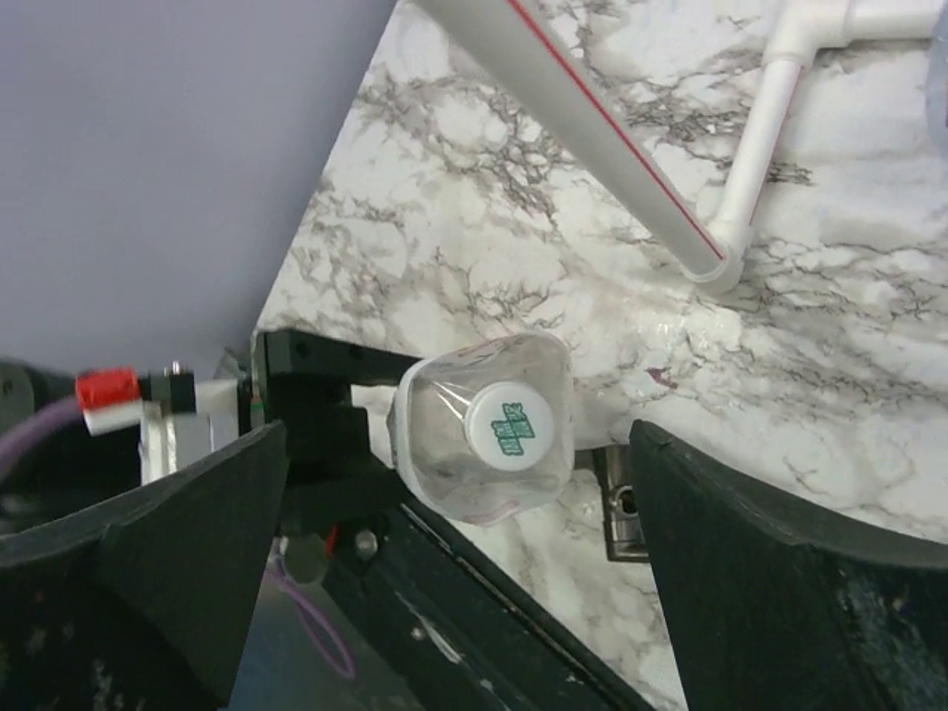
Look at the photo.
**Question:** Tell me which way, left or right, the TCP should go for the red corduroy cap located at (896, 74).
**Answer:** I can't find the red corduroy cap in this picture.

